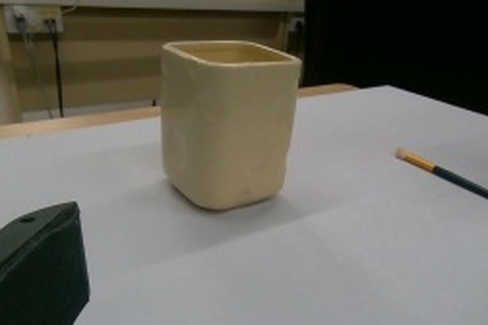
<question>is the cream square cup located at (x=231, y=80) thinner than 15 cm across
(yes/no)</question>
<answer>yes</answer>
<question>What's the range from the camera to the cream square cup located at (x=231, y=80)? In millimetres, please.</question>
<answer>268</answer>
